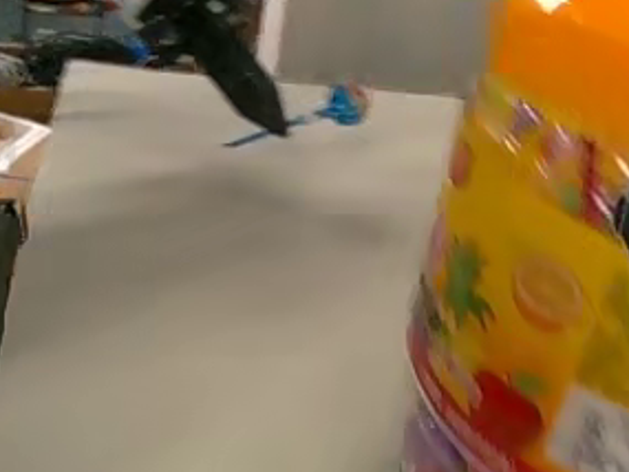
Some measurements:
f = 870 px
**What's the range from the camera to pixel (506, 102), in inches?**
about 8.8 inches

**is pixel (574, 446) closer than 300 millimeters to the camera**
yes

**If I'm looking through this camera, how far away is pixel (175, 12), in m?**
about 0.479 meters

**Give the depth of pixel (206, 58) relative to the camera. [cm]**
about 49.4 centimeters

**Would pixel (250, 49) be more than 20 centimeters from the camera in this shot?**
yes

